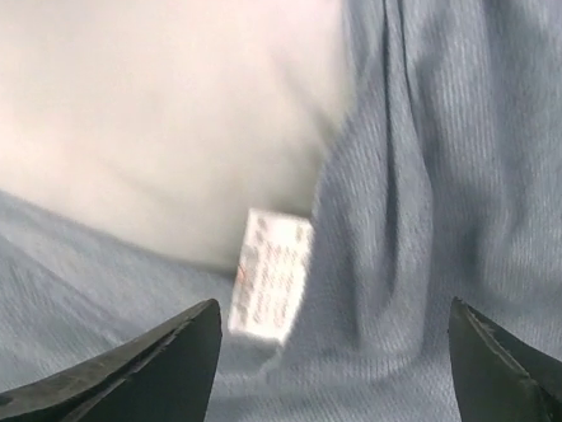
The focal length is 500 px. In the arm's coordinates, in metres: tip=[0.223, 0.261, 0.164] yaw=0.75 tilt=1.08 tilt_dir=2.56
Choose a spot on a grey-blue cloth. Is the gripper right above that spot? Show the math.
Grey-blue cloth: at (499, 178)
Going straight down, the gripper lands at: (409, 320)
Gap right in the picture ≈ 0.040 m
Gap up in the picture ≈ 0.059 m
Picture right, in the arm's axes = (cos(yaw), sin(yaw)) = (cos(0.75), sin(0.75)) = (0.732, 0.682)
Picture up, in the arm's axes = (-sin(yaw), cos(yaw)) = (-0.682, 0.732)
Move = gap right × picture right + gap up × picture up = 0.040 × (0.732, 0.682) + 0.059 × (-0.682, 0.732) = (-0.011, 0.070) m
Target = tip + move = (0.223, 0.261) + (-0.011, 0.070) = (0.212, 0.331) m
Distance to move = √((-0.011)² + 0.070²) = 0.071 m
Lined up (within 0.02 m)? 0.071 ≥ 0.02, so no
